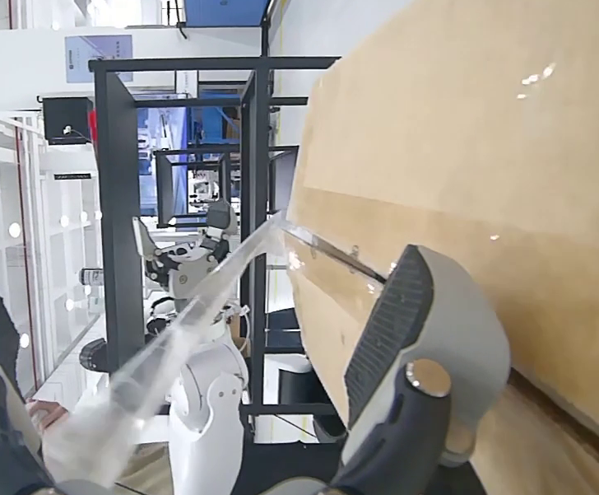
depth separation pixel (475, 373) to pixel (40, 45) (cm)	255
pixel (234, 430) distance from lens (cm)	50
pixel (41, 46) distance from viewpoint (cm)	263
camera range to pixel (205, 452) (cm)	48
depth to pixel (123, 191) (cm)	81
